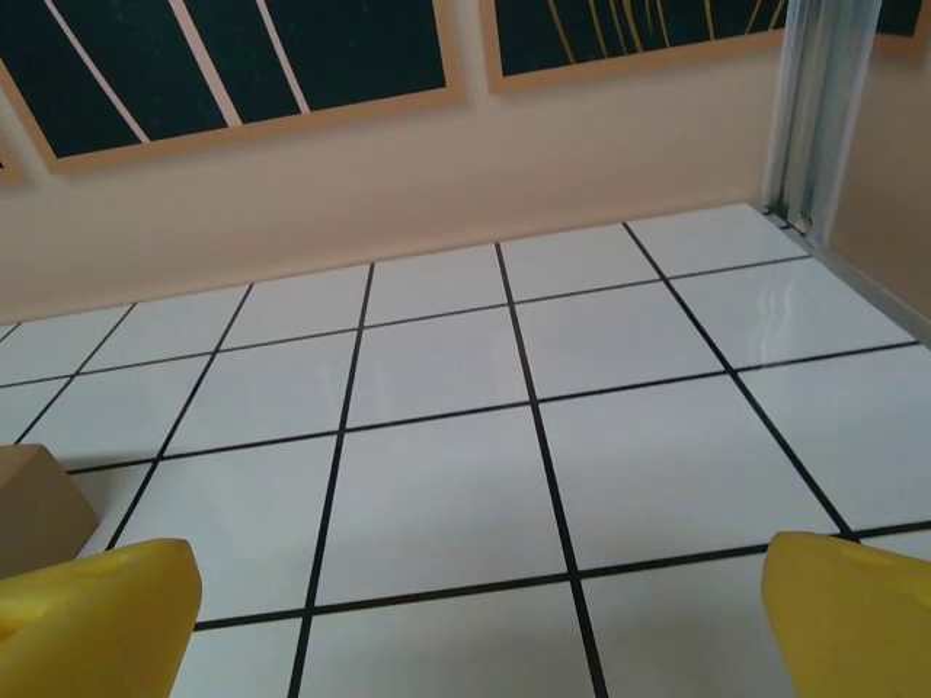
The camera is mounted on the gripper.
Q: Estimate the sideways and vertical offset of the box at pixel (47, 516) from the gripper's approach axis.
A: The gripper should go 7.2 inches to the left and 3.9 inches down.
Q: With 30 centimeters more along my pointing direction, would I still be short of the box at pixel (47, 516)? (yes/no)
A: no
